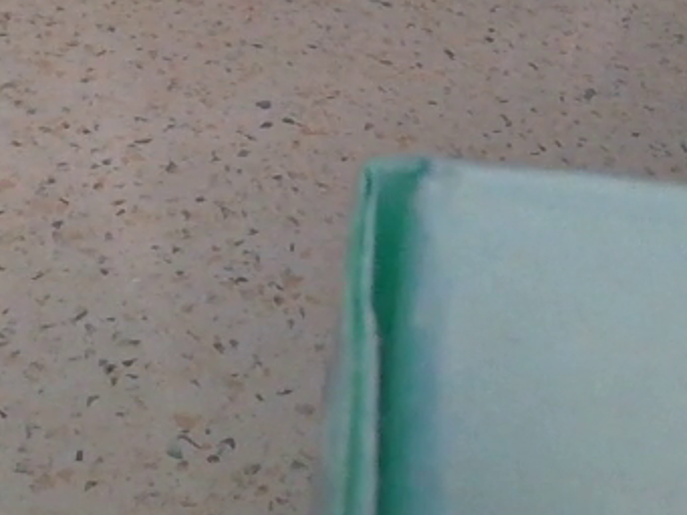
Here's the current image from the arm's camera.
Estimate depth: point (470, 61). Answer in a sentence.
From where the picture was taken, point (470, 61) is about 26.1 centimetres away.
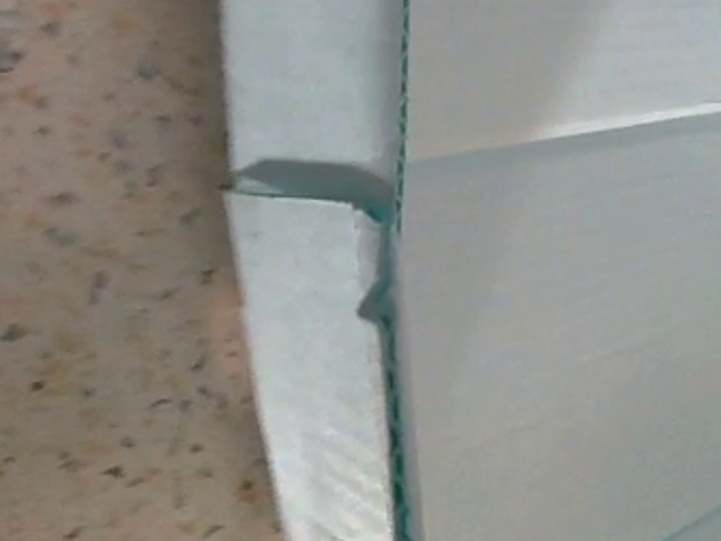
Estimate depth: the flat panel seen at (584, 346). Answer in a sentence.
From where the picture was taken, the flat panel seen at (584, 346) is about 17.9 centimetres away.
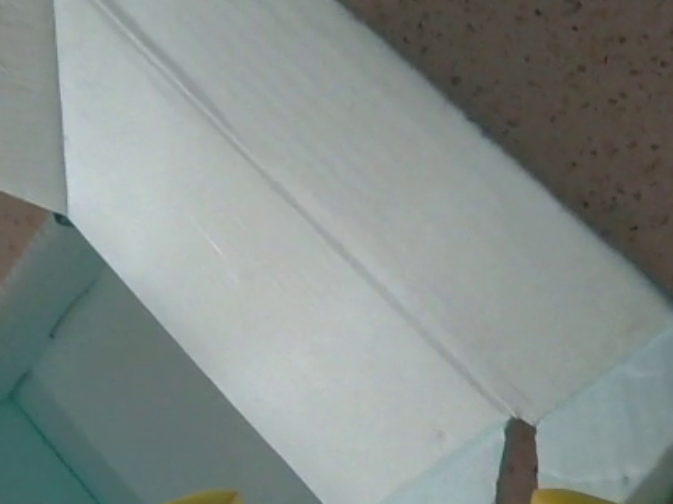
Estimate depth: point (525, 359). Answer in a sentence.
From where the picture was taken, point (525, 359) is about 10.7 centimetres away.
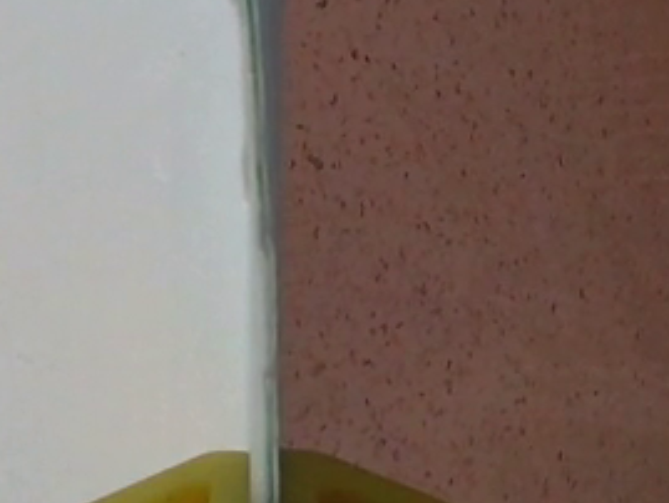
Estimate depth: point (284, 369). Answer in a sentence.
From where the picture was taken, point (284, 369) is about 27.5 centimetres away.
